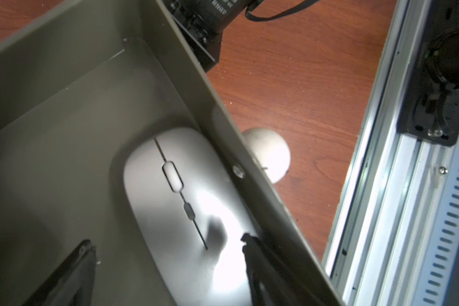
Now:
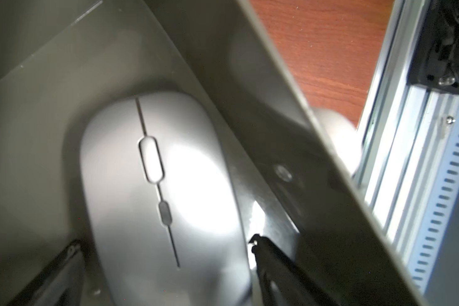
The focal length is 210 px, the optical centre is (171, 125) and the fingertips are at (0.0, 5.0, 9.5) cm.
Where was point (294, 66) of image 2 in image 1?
[287, 107]
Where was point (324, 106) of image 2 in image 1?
[315, 146]
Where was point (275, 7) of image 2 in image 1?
[270, 56]
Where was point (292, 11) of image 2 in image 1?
[285, 61]
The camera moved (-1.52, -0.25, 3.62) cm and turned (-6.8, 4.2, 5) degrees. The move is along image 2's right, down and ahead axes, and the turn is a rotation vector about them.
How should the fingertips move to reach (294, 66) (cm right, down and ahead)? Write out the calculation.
In image 1: (287, 107)
Lens distortion: small
Corrected for the turn = (287, 107) rotated by (6.8, -4.2, -5) degrees = (267, 73)
Shift in x = 267 - 294 = -27 px
Pixels from centre = 267 - 171 = 96 px
Depth = (focal length * move right - pixels from centre * move ahead) / shift = (210 * (-1.52) - 96 * 3.62) / (-27) = (-319.2 - 347.52) / (-27) = -666.72 / (-27) = 24.7 cm
Right of the camera ~ 14.5 cm
Down from the camera ~ -6.6 cm
From the fingertips = (right, down, depth) - fingertips = (14.5, -6.6, 24.7) - (0.0, 5.0, 9.5) = (14.5, -11.6, 15.2) cm
Between the fingers? no
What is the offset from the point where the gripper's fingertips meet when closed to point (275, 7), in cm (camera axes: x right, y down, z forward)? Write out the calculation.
In image 1: (270, 56)
Lens distortion: small
Corrected for the turn = (270, 56) rotated by (6.8, -4.2, -5) degrees = (249, 22)
Shift in x = 249 - 275 = -26 px
Pixels from centre = 249 - 171 = 78 px
Depth = (focal length * move right - pixels from centre * move ahead) / shift = (210 * (-1.52) - 78 * 3.62) / (-26) = (-319.2 - 282.36) / (-26) = -601.56 / (-26) = 23.1 cm
Right of the camera ~ 11.4 cm
Down from the camera ~ -12.3 cm
From the fingertips = (right, down, depth) - fingertips = (11.4, -12.3, 23.1) - (0.0, 5.0, 9.5) = (11.4, -17.3, 13.6) cm
Between the fingers? no
